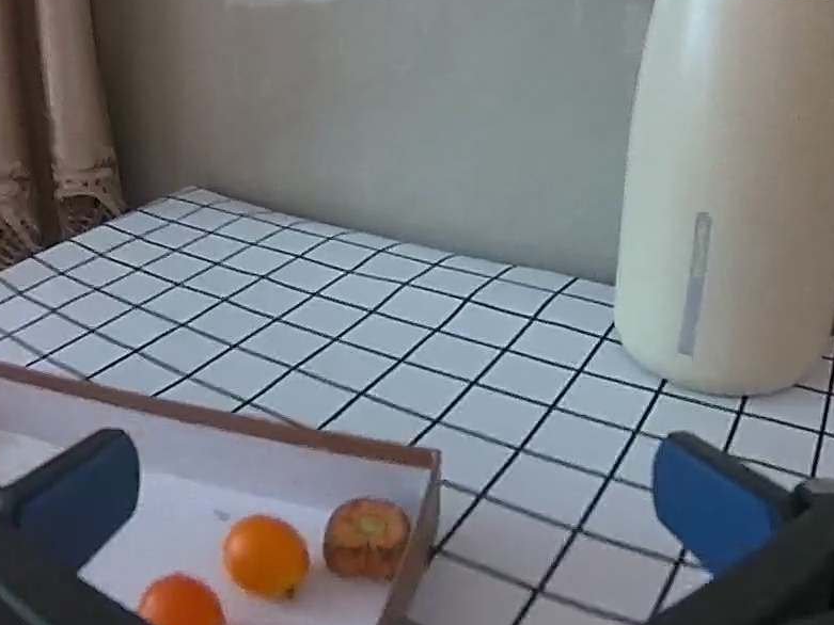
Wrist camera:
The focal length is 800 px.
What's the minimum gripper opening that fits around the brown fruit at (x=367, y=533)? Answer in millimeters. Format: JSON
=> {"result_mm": 32}
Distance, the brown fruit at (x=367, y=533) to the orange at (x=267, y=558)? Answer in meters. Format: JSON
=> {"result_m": 0.040}
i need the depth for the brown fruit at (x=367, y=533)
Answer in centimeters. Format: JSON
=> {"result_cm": 29.3}
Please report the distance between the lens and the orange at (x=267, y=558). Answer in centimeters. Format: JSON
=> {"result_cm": 27.9}
